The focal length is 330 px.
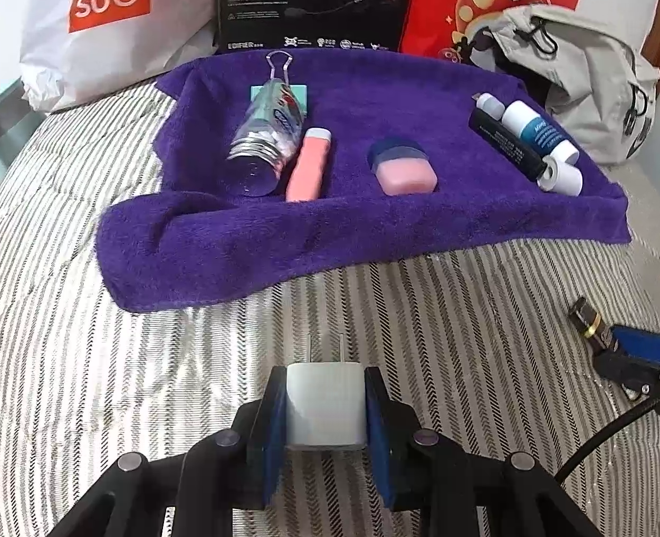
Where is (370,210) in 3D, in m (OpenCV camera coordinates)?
(0.017, -0.025, 0.137)

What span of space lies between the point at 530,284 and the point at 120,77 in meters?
0.407

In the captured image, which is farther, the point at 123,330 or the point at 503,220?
the point at 503,220

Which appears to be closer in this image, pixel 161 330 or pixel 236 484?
pixel 236 484

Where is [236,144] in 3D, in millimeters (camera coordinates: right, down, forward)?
(-49, -66, 158)

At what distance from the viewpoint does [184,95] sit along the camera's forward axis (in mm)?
185

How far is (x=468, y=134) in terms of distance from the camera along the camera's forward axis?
24.6cm

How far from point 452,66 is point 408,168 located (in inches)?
8.00

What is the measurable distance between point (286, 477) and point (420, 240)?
0.122 meters

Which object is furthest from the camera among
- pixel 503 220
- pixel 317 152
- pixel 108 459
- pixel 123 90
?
pixel 123 90

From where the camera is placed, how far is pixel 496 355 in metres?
0.141

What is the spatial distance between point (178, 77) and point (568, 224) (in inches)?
12.28

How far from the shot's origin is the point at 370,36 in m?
0.310

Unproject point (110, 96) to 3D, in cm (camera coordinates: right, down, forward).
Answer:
(-24.4, -20.0, 26.4)

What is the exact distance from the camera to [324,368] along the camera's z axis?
0.104 meters

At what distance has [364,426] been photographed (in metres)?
0.098

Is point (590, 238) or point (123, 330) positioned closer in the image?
point (123, 330)

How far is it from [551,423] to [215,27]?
460mm

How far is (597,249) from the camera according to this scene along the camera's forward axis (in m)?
0.196

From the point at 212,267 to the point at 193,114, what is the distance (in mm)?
119

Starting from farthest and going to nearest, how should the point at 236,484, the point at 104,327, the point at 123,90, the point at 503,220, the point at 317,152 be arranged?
1. the point at 123,90
2. the point at 317,152
3. the point at 503,220
4. the point at 104,327
5. the point at 236,484

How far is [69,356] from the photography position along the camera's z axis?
0.118m

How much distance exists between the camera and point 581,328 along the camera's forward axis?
0.145m
